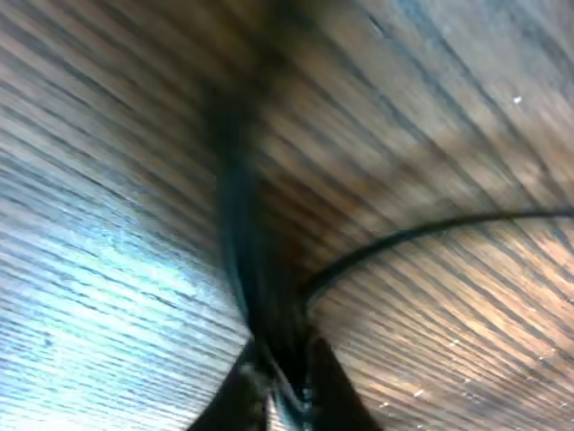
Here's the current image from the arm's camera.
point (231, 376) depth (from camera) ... 7.1 cm
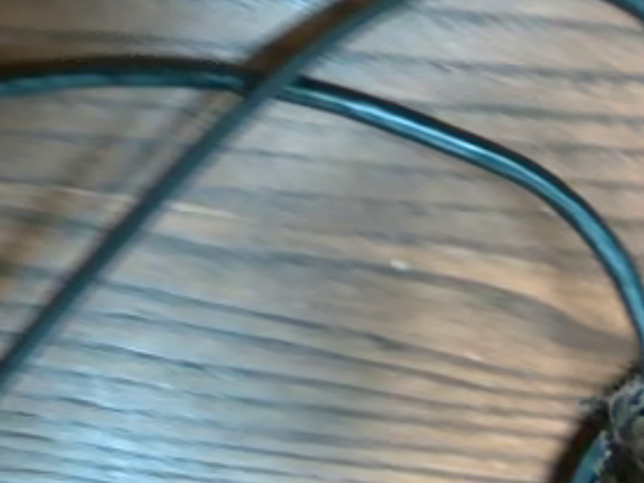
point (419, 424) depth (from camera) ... 15.1 cm
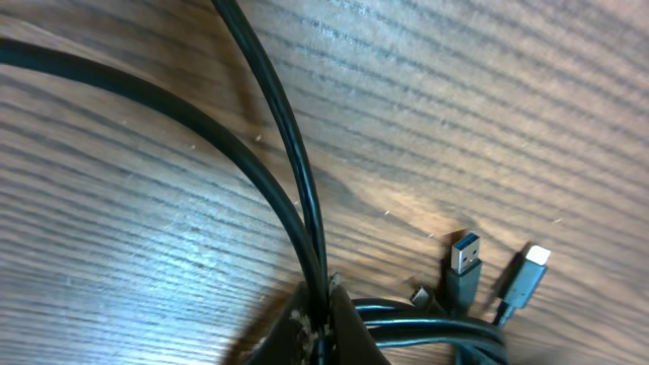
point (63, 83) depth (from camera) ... 8.4 cm
